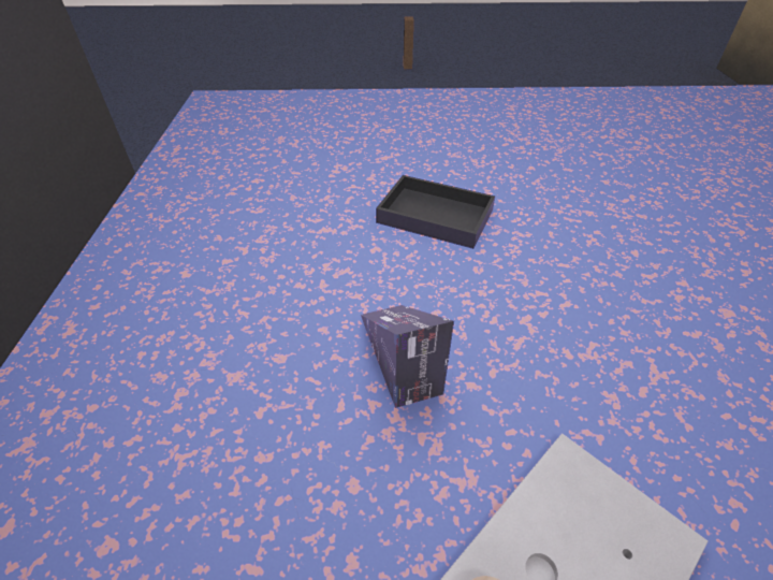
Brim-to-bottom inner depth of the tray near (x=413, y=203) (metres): 0.017
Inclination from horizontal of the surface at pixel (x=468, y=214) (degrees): 0
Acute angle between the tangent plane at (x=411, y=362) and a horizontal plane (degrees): 90
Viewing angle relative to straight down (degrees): 46
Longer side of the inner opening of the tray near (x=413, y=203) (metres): 0.110
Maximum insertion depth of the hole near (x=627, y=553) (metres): 0.008
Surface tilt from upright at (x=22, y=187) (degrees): 0
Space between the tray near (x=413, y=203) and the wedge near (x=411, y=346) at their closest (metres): 0.110
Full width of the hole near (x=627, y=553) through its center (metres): 0.006
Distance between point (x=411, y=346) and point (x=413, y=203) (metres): 0.286
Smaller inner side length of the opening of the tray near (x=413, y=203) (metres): 0.072
